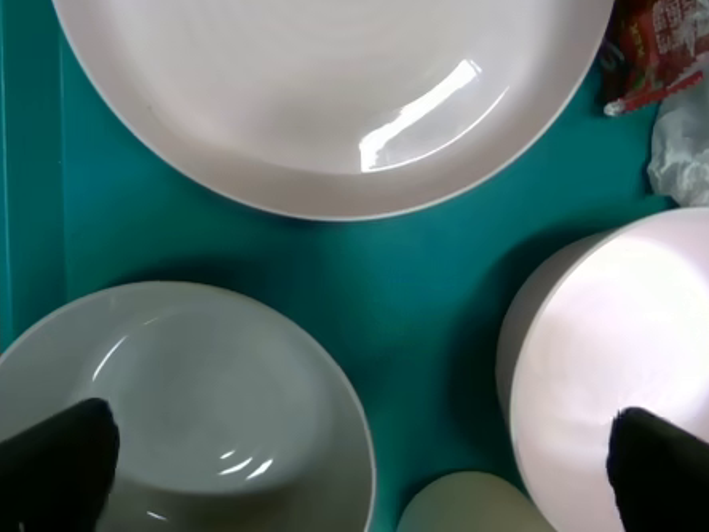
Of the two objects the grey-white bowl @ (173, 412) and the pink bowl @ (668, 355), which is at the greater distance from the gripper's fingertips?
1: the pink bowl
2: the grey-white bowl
1
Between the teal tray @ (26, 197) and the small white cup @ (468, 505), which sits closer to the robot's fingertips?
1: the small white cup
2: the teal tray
1
